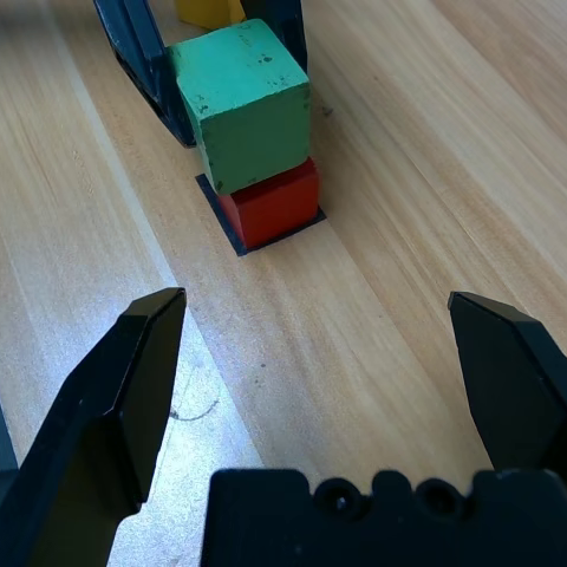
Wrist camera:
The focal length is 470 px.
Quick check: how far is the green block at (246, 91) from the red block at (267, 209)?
6.2 cm
